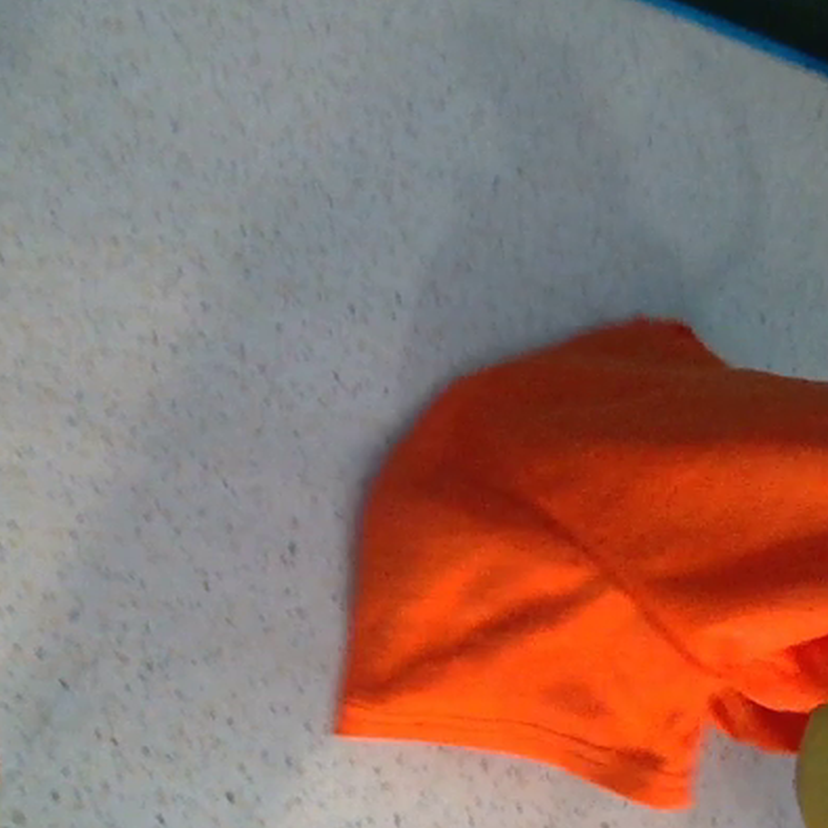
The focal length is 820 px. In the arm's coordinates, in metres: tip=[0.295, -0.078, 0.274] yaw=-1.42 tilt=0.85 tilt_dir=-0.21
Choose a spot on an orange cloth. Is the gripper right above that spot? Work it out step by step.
Orange cloth: pixel (635, 543)
Where the gripper would land: (152, 713)
Error right in the picture ≈ 0.170 m
Error up in the picture ≈ 0.065 m
Picture right, in the arm's axes = (cos(yaw), sin(yaw)) = (cos(-1.42), sin(-1.42)) = (0.150, -0.989)
Picture up, in the arm's axes = (-sin(yaw), cos(yaw)) = (0.989, 0.150)
Move = error right · picture right + error up · picture up = 0.170 · (0.150, -0.989) + 0.065 · (0.989, 0.150) = (0.090, -0.158) m
New position = tip + move = (0.295, -0.078) + (0.090, -0.158) = (0.385, -0.236) m
Length of the move = √(0.090² + (-0.158)²) = 0.182 m
Lined up (within 0.02 m)? 0.182 ≥ 0.02, so no
